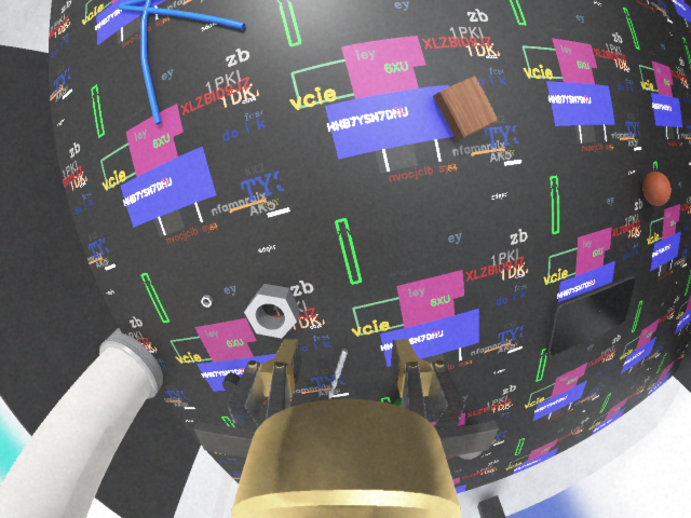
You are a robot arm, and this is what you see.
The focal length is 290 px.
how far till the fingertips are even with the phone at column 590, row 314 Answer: 7.3 cm.
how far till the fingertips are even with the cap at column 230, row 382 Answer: 6.5 cm.
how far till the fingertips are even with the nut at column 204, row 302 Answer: 7.1 cm.
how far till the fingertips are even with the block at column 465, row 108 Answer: 5.0 cm.
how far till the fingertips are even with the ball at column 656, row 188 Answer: 4.5 cm.
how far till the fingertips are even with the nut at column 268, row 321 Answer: 6.7 cm.
